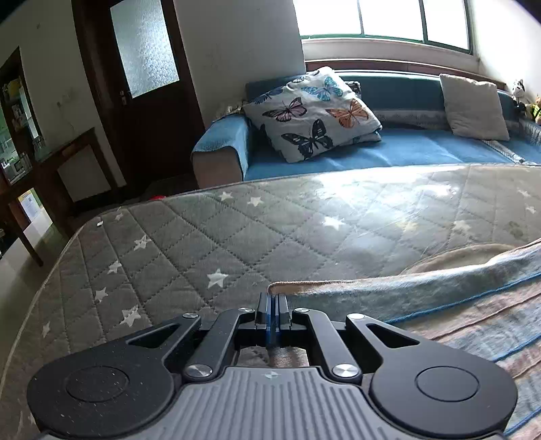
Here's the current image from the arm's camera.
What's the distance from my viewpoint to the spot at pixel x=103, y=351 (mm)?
61 mm
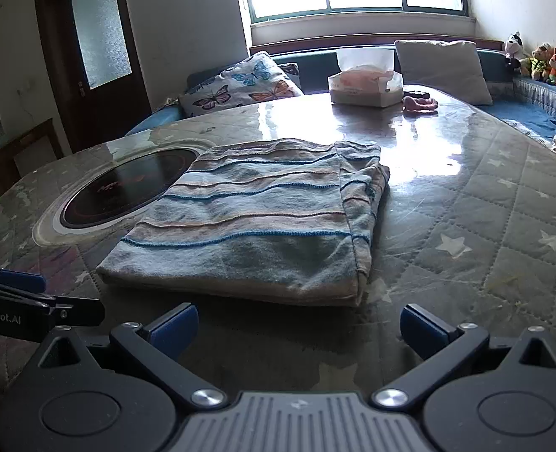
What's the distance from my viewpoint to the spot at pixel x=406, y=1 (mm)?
2107 mm
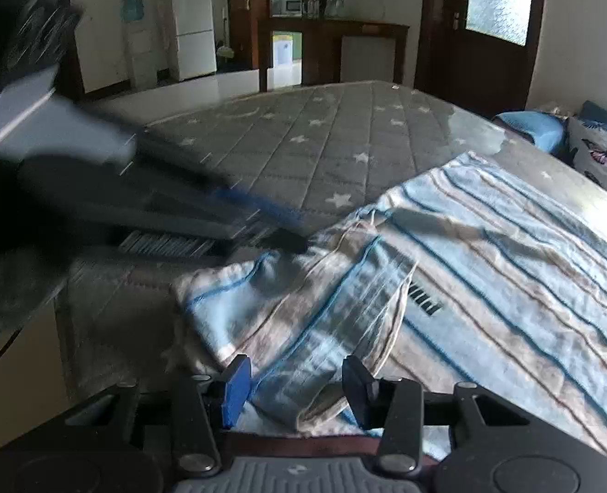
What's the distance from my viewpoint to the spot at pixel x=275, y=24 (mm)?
2151 mm
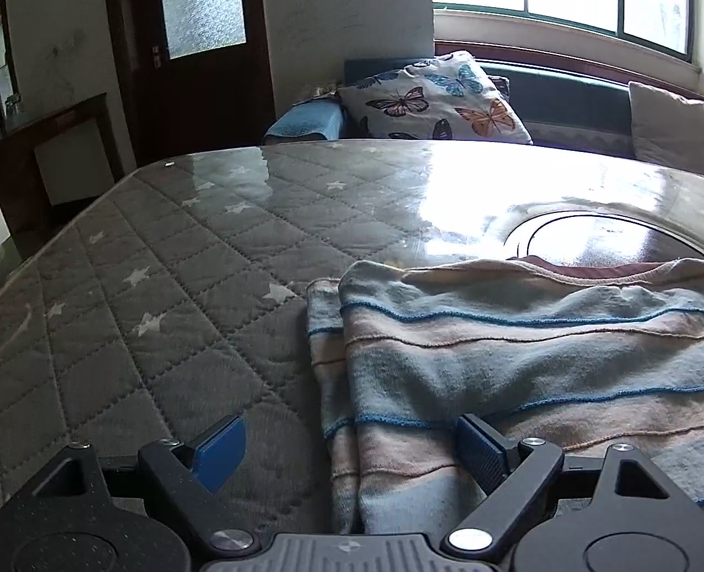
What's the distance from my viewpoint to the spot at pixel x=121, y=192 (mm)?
469 mm
